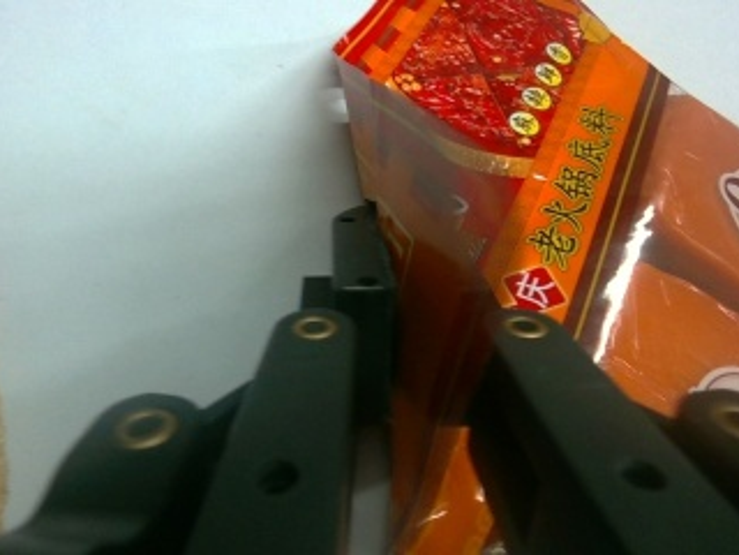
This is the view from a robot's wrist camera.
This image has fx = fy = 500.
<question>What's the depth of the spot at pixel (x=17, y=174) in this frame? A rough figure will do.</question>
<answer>~9 cm</answer>
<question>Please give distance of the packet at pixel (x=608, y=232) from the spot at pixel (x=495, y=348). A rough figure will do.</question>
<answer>~7 cm</answer>
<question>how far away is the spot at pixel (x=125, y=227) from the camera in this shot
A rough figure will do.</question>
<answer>~9 cm</answer>
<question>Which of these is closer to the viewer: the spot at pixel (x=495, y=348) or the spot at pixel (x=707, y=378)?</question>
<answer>the spot at pixel (x=495, y=348)</answer>
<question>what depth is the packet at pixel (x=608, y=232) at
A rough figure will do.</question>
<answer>~12 cm</answer>
